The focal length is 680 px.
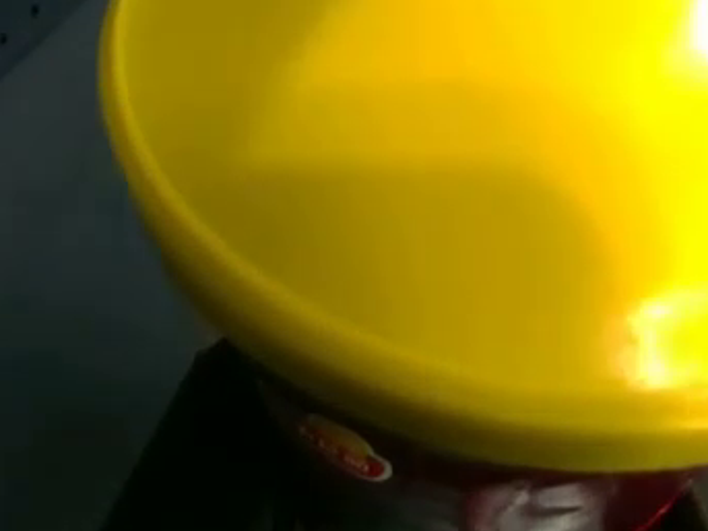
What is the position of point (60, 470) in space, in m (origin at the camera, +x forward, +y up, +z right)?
(0.233, -0.069, -0.098)

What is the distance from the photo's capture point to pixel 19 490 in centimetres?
22.8

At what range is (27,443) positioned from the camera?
0.778 feet

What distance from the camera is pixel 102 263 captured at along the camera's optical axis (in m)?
0.280

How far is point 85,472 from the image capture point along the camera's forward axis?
233 millimetres

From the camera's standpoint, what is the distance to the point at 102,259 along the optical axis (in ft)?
0.920

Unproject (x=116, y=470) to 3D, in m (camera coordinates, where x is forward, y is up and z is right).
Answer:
(0.234, -0.070, -0.080)

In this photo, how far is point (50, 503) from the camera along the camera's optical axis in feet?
0.745

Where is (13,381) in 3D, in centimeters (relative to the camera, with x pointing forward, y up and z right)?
(25.0, -4.2, -12.2)

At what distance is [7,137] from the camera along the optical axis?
1.041 ft

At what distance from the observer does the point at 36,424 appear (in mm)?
241

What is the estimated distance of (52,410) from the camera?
24.4 cm
